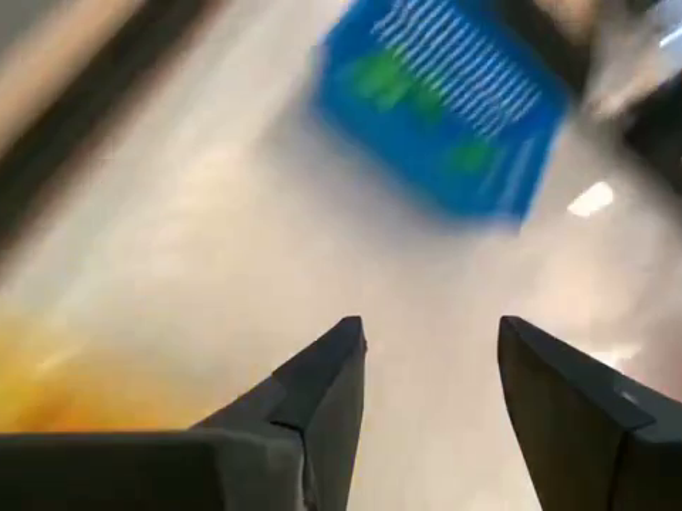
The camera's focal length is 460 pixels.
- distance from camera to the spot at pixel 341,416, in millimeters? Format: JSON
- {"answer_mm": 80}
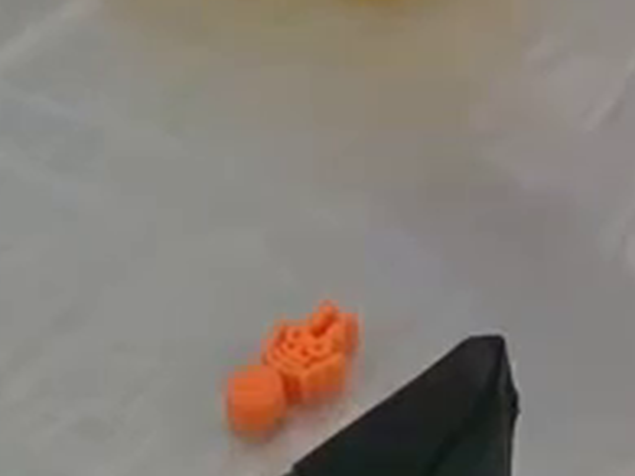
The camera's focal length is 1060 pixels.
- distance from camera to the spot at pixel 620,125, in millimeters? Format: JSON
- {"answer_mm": 316}
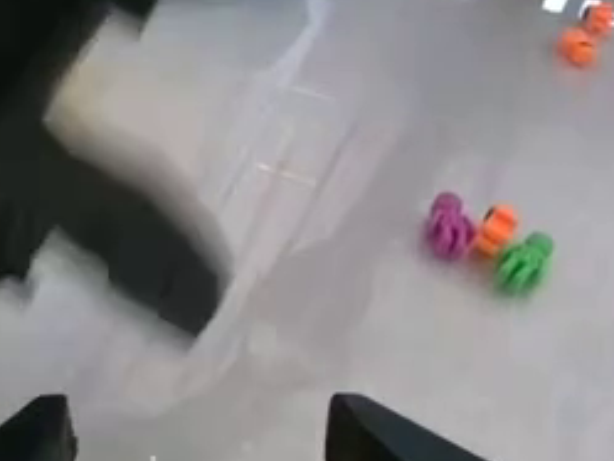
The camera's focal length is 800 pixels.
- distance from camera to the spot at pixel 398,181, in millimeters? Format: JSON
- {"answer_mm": 410}
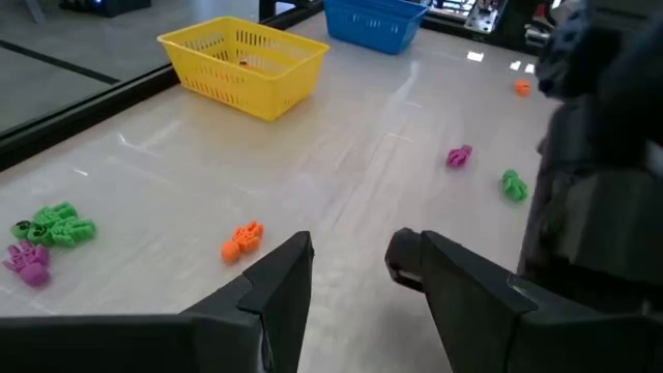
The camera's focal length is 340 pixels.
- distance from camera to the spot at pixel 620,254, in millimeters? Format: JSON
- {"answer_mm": 130}
